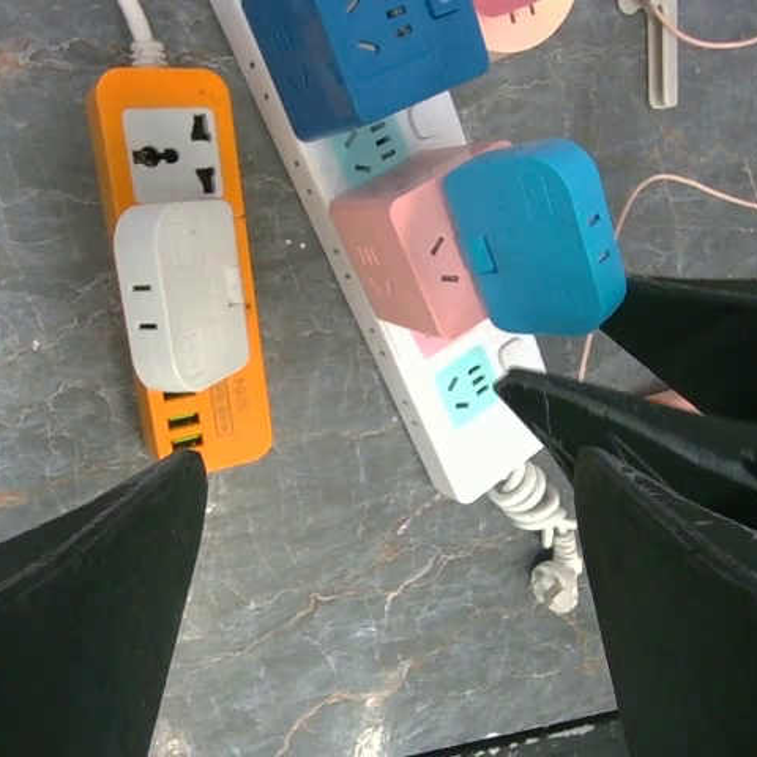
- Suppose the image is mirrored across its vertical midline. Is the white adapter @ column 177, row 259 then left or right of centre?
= right
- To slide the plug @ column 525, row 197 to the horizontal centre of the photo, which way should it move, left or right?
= left
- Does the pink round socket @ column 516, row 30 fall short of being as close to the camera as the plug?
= yes
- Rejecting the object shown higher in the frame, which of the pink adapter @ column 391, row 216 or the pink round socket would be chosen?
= the pink adapter
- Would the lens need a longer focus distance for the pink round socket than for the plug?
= yes
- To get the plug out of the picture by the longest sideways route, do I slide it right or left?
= left
